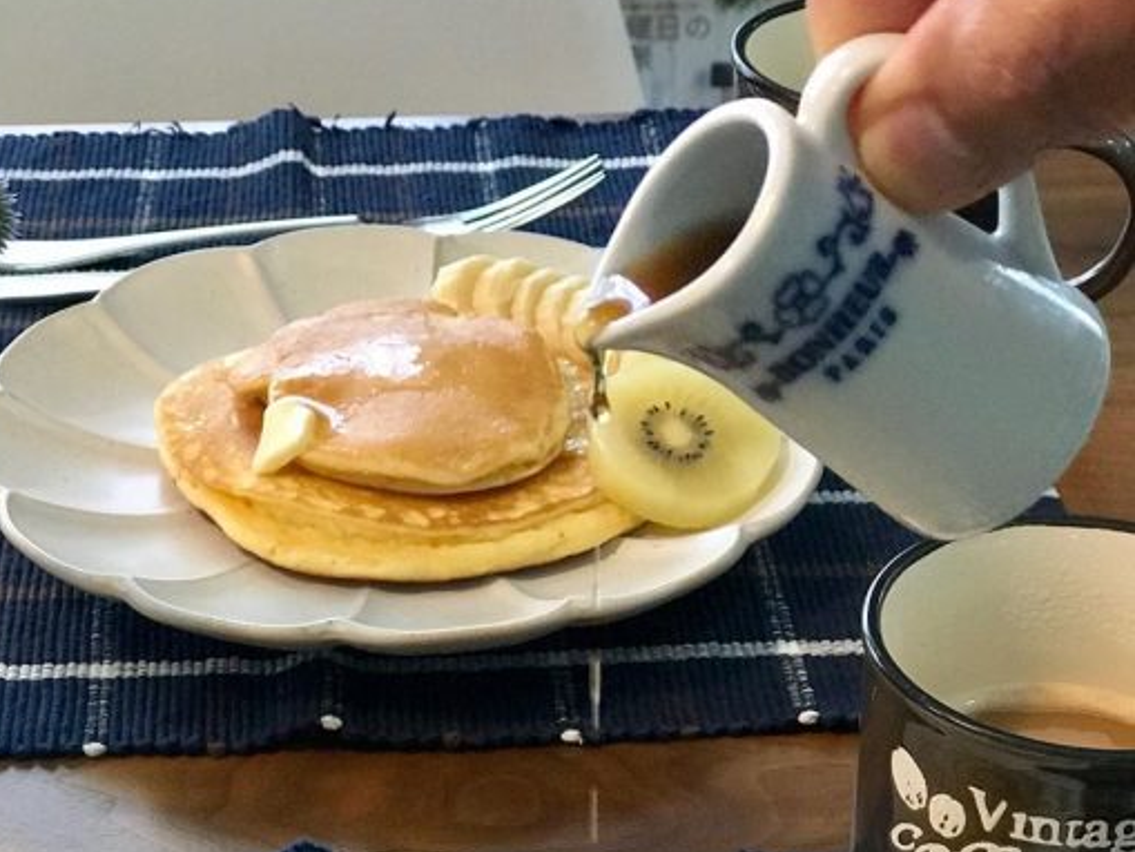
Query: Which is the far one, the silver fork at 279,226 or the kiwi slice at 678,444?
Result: the silver fork
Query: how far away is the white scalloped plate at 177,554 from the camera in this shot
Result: 80.9 centimetres
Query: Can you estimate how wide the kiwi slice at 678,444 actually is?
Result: 4.8 centimetres
